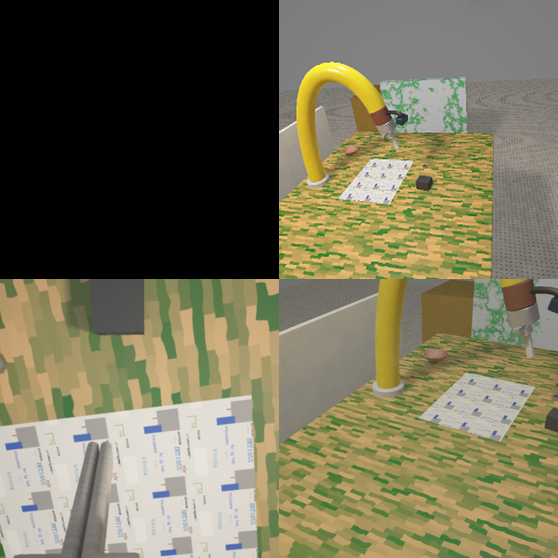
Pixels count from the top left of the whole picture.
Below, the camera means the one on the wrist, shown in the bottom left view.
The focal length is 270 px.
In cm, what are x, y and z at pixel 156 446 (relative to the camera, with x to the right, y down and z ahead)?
(1.8, 3.0, 28.5)

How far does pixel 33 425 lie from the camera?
0.932 feet

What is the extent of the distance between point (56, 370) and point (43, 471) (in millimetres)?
112

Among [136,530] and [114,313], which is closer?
[114,313]

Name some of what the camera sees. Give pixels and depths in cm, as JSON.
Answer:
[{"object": "block", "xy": [117, 306], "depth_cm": 22.2}]

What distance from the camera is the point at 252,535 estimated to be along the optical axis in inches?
12.03

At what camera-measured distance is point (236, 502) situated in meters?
0.297

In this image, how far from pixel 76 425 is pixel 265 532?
243 millimetres

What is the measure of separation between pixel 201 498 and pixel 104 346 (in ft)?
0.630

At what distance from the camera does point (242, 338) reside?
257mm

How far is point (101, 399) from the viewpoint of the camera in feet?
0.903

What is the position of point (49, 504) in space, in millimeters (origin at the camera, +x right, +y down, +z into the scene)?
(-103, 98, 305)

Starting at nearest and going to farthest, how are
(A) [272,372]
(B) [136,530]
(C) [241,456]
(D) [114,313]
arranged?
(D) [114,313] → (A) [272,372] → (C) [241,456] → (B) [136,530]

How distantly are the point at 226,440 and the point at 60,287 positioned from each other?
222 millimetres

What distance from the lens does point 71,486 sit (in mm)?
299

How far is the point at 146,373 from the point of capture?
0.268m

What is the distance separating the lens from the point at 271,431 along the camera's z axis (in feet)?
0.909
